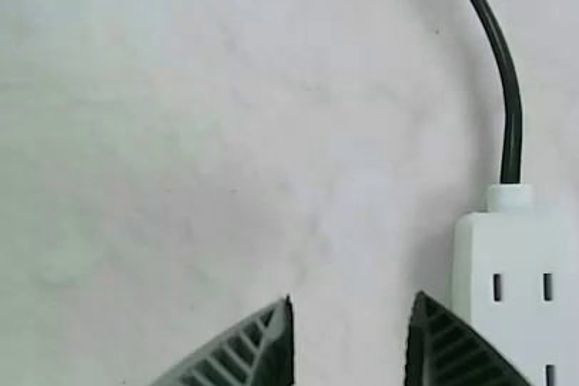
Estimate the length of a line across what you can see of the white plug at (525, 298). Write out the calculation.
True size ≈ 3.0 cm
Edges: (452, 301), (577, 296)
Size in the image = √((577 − 452)² + (301 − 296)²) = 125 px
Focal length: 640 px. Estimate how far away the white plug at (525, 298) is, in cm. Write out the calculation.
Depth = focal length × true size ÷ size in the image = 640 × 3.0 ÷ 125 = 15.4 cm
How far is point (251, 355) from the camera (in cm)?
11.2
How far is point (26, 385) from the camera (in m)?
0.18
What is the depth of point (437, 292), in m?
0.17
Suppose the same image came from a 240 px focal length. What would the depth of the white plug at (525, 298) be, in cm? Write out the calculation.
Depth = focal length × true size ÷ size in the image = 240 × 3.0 ÷ 125 = 5.8 cm
